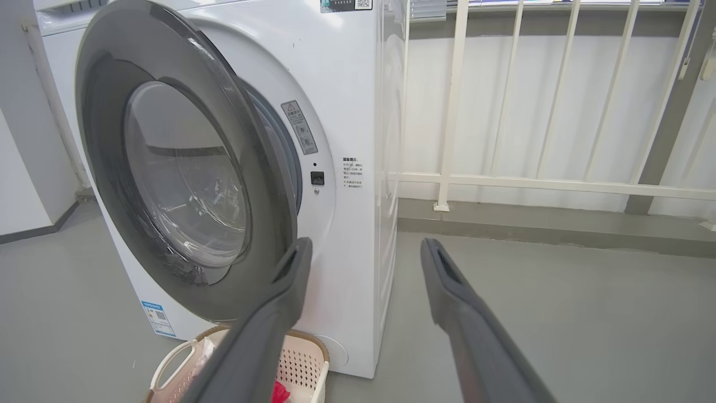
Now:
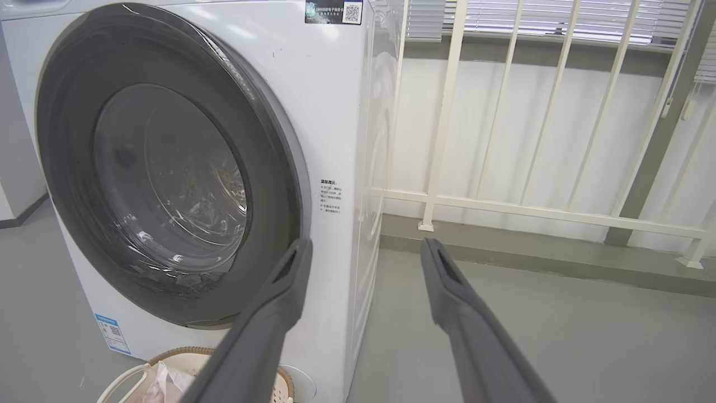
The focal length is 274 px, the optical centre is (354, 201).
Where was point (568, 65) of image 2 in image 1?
[578, 32]
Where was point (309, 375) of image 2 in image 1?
[341, 345]
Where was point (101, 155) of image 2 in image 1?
[137, 154]
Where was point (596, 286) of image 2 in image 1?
[617, 254]
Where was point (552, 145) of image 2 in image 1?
[566, 116]
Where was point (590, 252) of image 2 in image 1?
[610, 222]
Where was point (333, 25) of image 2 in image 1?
[346, 12]
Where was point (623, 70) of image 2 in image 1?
[635, 33]
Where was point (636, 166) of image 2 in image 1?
[653, 131]
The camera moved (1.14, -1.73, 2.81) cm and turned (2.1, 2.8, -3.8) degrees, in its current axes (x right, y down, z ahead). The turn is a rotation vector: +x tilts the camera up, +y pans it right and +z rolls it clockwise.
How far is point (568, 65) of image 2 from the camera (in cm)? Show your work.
Match in image 1: (578, 32)
Lens distortion: too large to triangulate
Depth ≈ 99.1 cm
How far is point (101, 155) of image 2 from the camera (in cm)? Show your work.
Match in image 1: (137, 154)
Lens distortion: too large to triangulate
Depth ≈ 44.6 cm
